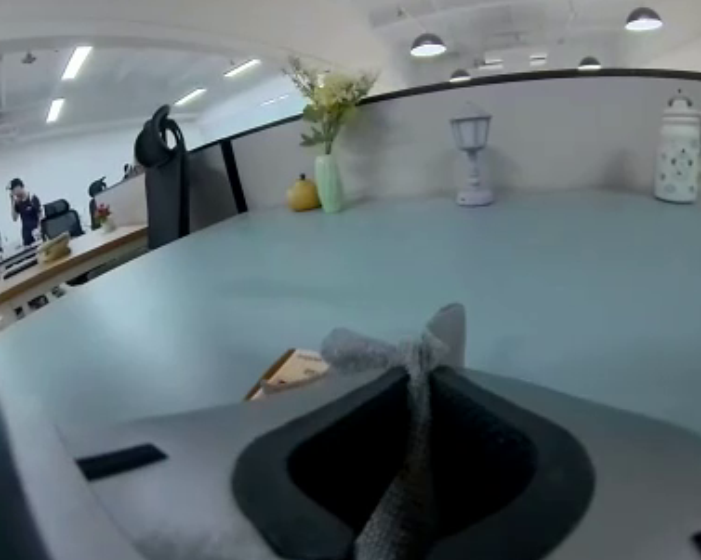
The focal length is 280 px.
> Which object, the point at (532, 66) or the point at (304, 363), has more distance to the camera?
the point at (532, 66)
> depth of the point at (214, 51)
90.4 inches
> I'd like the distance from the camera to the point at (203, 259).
19.7 inches
